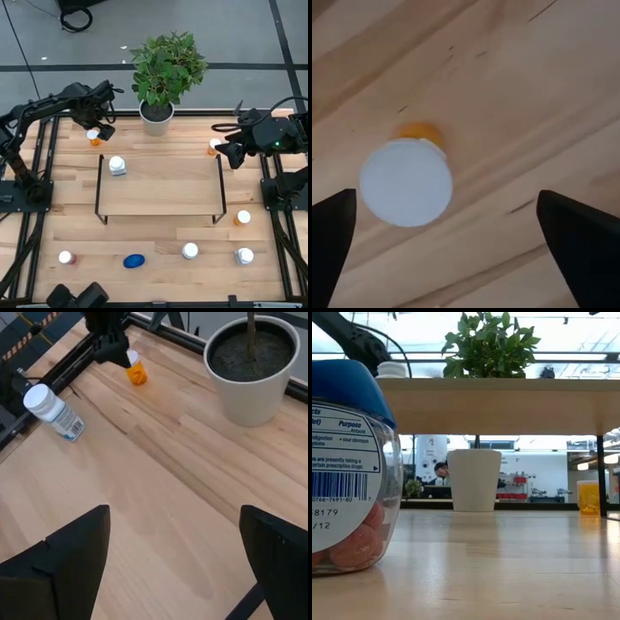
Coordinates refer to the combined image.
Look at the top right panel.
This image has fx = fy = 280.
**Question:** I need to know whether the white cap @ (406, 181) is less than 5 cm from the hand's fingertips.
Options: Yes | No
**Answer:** Yes

